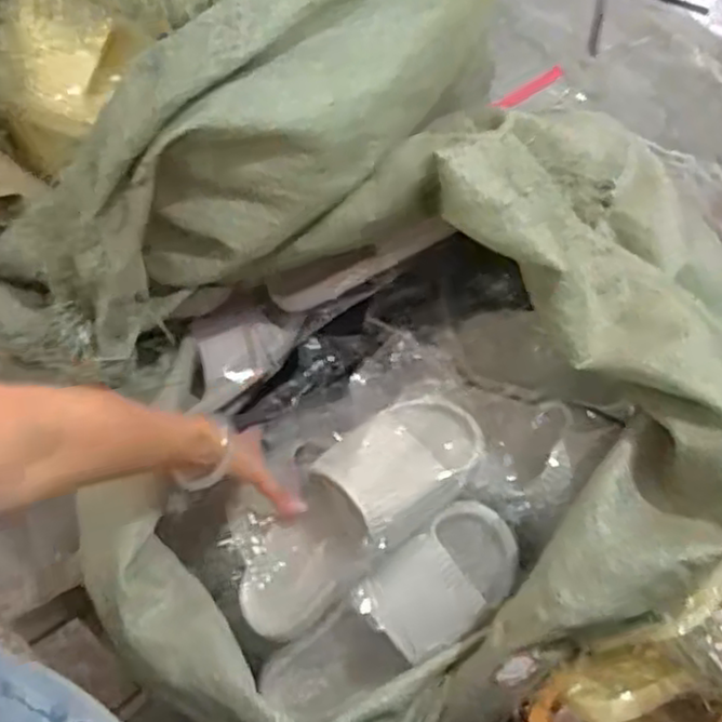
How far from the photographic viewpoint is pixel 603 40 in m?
1.48

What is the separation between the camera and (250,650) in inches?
28.69

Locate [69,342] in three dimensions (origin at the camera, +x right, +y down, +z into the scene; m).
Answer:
(-0.276, -0.018, 0.718)

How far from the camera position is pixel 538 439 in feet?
2.21

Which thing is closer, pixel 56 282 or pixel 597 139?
pixel 56 282

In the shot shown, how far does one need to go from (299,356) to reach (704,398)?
41.9cm

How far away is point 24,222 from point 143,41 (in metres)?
0.20

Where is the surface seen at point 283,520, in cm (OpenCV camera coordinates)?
(-7.0, 14.3, 68.3)

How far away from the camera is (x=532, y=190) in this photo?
0.67 meters

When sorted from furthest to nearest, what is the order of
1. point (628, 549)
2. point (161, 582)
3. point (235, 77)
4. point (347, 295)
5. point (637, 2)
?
1. point (637, 2)
2. point (347, 295)
3. point (161, 582)
4. point (235, 77)
5. point (628, 549)

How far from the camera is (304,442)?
0.76 m

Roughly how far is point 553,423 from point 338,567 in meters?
0.23

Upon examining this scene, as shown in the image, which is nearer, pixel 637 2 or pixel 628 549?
pixel 628 549

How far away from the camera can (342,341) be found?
82.9cm

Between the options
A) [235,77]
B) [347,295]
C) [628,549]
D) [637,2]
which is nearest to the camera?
[628,549]

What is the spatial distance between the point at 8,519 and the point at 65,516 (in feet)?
0.26

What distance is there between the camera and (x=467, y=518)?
649 millimetres

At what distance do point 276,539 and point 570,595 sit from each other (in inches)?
10.45

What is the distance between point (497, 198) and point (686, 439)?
9.19 inches

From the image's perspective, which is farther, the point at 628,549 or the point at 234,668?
the point at 234,668

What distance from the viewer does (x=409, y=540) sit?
65.1cm

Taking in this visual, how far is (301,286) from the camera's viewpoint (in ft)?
2.59

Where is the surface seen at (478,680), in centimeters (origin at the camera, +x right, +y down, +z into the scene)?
(9.1, 24.7, 58.7)
